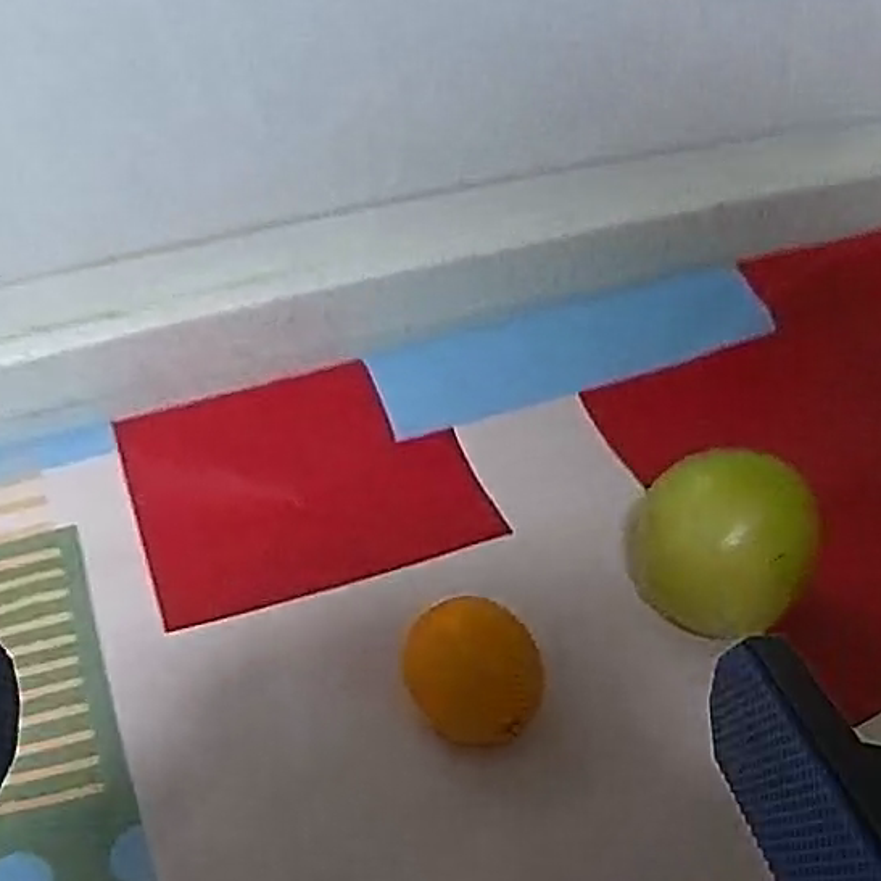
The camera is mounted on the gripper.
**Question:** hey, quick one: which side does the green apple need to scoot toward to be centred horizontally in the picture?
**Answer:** left

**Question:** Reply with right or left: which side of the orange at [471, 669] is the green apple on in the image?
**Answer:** right

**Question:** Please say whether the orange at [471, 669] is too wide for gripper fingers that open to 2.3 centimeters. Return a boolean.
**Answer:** true

